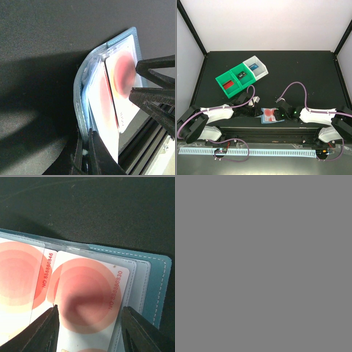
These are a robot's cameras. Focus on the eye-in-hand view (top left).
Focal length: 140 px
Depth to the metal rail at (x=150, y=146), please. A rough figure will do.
0.26 metres.
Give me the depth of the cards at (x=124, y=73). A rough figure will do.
0.15 metres.
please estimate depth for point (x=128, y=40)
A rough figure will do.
0.16 metres.
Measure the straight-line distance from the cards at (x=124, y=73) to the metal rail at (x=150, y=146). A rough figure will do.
0.18 metres.
